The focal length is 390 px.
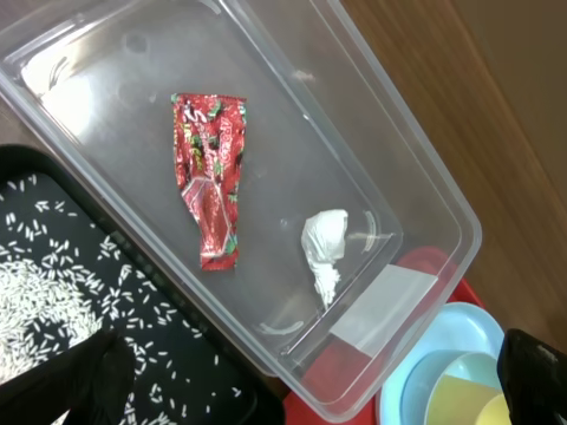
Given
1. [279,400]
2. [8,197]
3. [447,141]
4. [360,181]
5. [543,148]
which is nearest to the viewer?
[8,197]

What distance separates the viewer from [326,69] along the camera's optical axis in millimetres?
305

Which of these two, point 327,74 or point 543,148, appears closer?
point 327,74

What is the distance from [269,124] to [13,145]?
18.3 centimetres

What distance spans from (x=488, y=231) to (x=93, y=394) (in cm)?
45.8

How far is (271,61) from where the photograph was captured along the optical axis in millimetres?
343

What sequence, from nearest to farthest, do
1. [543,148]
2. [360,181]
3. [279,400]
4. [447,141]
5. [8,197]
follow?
1. [8,197]
2. [279,400]
3. [360,181]
4. [447,141]
5. [543,148]

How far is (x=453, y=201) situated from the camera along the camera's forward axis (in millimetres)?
287

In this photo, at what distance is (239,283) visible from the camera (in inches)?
12.66

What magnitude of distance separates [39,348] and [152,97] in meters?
0.194

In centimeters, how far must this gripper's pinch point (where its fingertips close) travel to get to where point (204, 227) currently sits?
21.5

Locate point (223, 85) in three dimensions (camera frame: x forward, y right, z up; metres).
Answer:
(0.328, -0.049, 0.107)

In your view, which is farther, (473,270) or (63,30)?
(473,270)

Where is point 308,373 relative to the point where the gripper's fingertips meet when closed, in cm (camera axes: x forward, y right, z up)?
(21.6, 1.4, -9.8)

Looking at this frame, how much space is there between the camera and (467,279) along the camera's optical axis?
16.63 inches

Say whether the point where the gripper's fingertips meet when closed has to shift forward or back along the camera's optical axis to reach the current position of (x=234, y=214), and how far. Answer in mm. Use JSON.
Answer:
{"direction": "forward", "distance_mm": 207}

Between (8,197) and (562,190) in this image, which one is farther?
(562,190)

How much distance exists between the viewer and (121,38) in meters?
0.300

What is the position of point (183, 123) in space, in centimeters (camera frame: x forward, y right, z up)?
(29.8, -7.5, 6.8)

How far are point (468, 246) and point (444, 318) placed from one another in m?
0.144

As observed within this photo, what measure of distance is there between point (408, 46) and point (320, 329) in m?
0.312

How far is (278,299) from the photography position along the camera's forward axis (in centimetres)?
33.4

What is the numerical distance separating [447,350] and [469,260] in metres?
0.145

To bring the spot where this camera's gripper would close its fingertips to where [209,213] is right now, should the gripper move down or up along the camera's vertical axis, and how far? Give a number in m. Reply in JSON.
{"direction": "up", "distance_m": 0.034}

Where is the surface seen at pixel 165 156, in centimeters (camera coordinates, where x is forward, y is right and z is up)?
(30.7, -9.1, 4.4)

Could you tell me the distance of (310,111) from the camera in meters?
0.352

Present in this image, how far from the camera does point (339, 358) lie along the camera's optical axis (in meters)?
0.288
